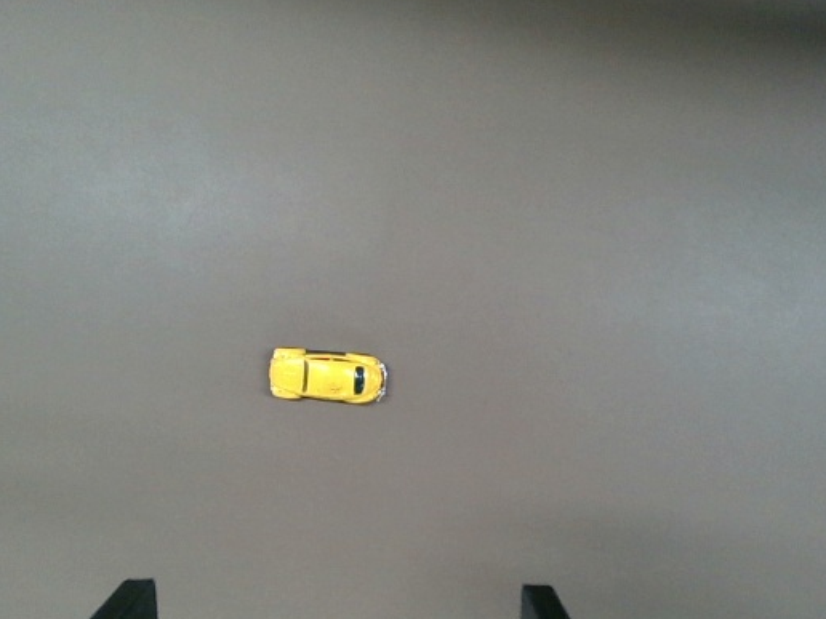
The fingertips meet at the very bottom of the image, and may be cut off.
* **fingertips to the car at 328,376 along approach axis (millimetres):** 403
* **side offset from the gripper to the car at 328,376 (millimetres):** 36 left
